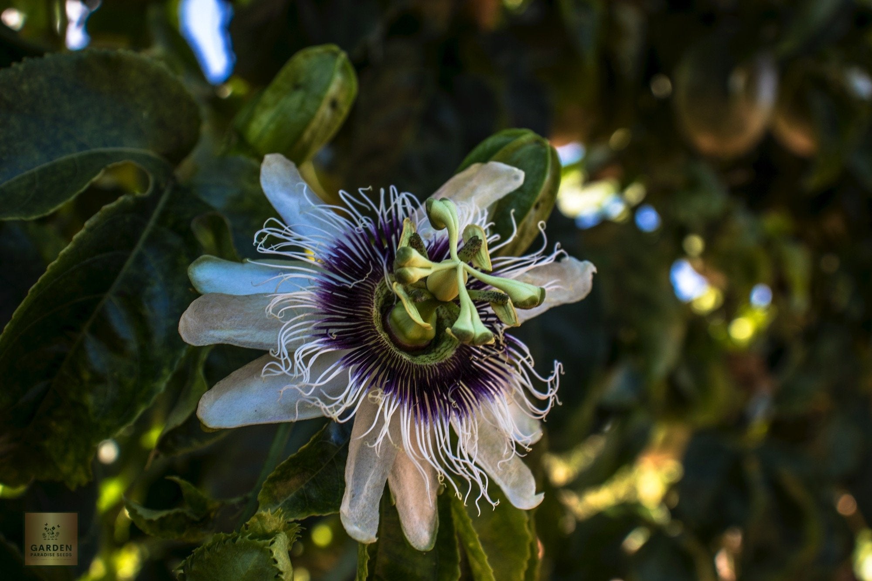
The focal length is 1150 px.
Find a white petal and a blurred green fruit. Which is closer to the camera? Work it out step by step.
White petal: pixel (365, 473), depth ≈ 19.5 cm
Blurred green fruit: pixel (723, 97), depth ≈ 45.1 cm
Depths: 19.5 < 45.1
Answer: white petal
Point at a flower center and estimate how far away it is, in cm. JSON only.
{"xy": [449, 285], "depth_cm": 19.8}
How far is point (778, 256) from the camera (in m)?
0.510
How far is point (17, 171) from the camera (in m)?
0.205
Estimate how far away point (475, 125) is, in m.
0.353
